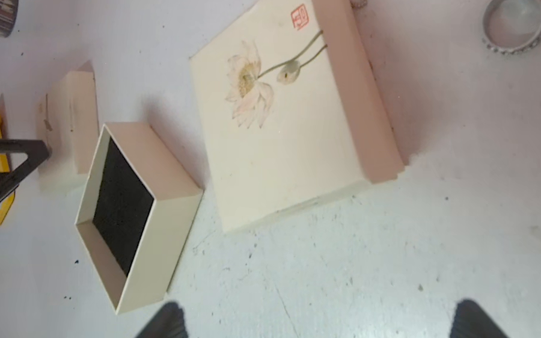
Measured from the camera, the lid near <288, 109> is 6.9 inches away.
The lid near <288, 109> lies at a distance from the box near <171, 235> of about 5.6 inches.
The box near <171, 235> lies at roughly 11.0 inches from the camera.
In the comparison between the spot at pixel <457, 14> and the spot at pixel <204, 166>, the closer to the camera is the spot at pixel <457, 14>.
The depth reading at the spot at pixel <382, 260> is 7.4 inches.
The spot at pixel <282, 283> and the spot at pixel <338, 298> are 1.4 inches apart.
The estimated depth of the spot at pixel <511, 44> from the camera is 5.5 inches.
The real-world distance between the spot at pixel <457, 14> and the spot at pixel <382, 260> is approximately 4.2 inches.
